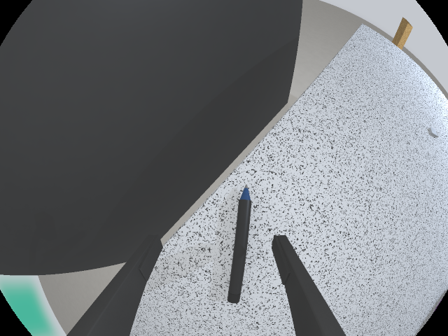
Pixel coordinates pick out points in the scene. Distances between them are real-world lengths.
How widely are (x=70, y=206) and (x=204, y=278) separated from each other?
0.382 m

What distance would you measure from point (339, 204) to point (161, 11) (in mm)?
376

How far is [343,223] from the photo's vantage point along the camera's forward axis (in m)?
0.118

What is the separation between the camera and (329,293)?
0.098 m

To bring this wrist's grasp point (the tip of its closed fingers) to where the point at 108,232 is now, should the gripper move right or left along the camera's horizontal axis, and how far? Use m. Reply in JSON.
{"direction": "left", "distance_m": 0.408}

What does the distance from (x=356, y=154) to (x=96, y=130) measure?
1.337 feet

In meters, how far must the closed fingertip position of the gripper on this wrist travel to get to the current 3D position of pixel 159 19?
0.334

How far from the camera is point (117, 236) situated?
485mm

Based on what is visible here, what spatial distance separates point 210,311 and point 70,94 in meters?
0.351

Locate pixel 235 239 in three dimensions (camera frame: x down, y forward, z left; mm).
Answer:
(62, 127, -10)

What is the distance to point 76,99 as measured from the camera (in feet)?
0.527

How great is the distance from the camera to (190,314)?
11.6 centimetres

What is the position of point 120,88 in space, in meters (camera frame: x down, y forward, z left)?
(-0.143, 0.218, 0.187)

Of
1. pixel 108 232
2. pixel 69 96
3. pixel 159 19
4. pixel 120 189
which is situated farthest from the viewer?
pixel 108 232

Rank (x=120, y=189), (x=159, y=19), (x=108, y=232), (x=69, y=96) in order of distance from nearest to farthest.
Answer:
(x=69, y=96), (x=159, y=19), (x=120, y=189), (x=108, y=232)

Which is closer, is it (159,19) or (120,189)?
(159,19)

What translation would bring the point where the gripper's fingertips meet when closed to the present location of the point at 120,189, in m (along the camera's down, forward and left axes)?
(0.007, 0.273, 0.284)

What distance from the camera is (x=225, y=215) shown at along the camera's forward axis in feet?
0.473

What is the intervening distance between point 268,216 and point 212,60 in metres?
0.373

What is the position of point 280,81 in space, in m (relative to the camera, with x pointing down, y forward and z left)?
(-0.434, 0.680, -0.283)

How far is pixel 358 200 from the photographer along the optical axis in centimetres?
12.1

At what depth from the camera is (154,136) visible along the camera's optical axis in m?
0.366

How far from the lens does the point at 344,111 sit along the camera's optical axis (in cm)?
15.1

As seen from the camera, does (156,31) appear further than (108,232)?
No

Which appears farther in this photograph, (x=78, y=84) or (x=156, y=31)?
(x=156, y=31)

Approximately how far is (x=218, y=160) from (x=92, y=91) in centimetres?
61.7
